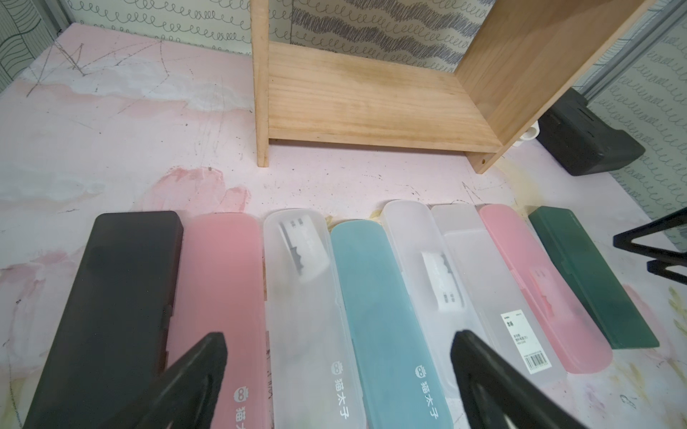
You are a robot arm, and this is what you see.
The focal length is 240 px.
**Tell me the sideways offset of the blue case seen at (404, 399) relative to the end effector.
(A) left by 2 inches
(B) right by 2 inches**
(B) right by 2 inches

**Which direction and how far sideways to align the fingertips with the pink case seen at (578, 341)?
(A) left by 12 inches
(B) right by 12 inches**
(B) right by 12 inches

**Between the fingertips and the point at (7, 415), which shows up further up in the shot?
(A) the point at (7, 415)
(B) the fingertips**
(B) the fingertips

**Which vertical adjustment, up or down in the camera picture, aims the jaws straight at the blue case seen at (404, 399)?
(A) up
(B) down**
(B) down

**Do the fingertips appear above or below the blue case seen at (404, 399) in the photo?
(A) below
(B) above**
(B) above

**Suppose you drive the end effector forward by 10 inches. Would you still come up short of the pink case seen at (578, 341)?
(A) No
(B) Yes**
(A) No

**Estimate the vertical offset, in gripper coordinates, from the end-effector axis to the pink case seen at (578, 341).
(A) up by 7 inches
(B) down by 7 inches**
(B) down by 7 inches

